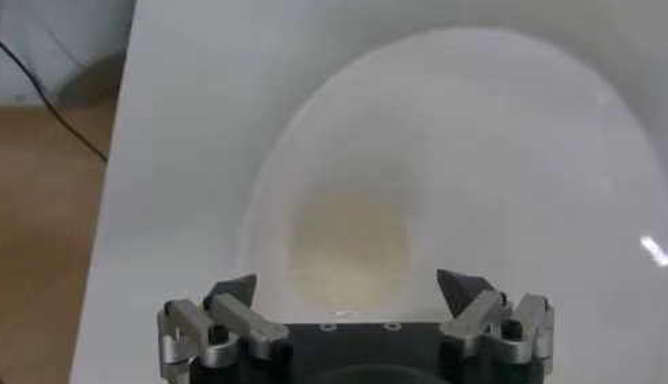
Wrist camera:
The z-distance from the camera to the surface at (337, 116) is twenty-nine centimetres.
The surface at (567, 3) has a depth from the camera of thirty-four centimetres.
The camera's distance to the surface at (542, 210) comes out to thirty-four centimetres.
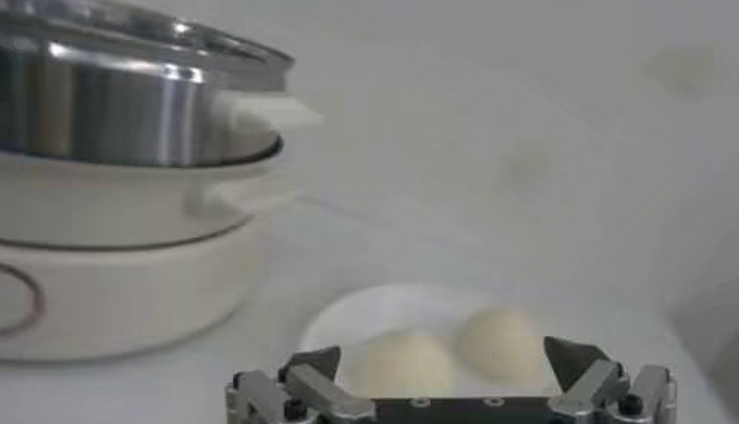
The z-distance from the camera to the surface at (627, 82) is fifty-nine centimetres.
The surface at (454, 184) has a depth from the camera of sixty-nine centimetres.
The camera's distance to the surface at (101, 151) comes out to thirty centimetres.
